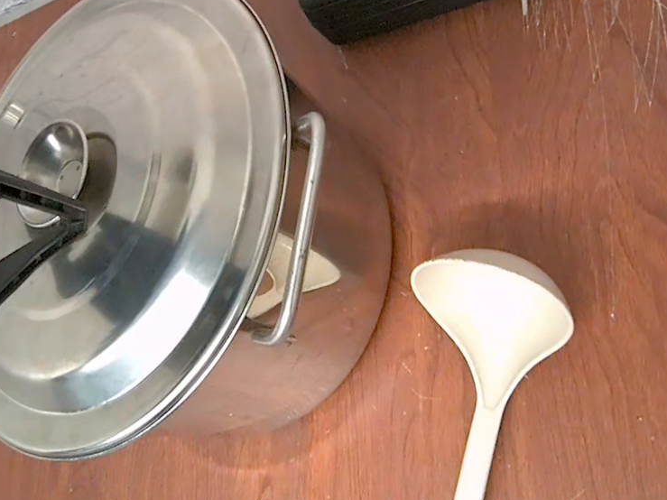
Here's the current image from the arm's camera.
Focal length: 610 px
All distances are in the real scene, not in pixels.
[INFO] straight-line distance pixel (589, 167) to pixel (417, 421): 18.0 centimetres
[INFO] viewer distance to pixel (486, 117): 41.5 centimetres
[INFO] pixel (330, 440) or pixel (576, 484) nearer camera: Pixel (576, 484)
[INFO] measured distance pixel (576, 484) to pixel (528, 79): 23.1 centimetres
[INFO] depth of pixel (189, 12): 32.4 centimetres
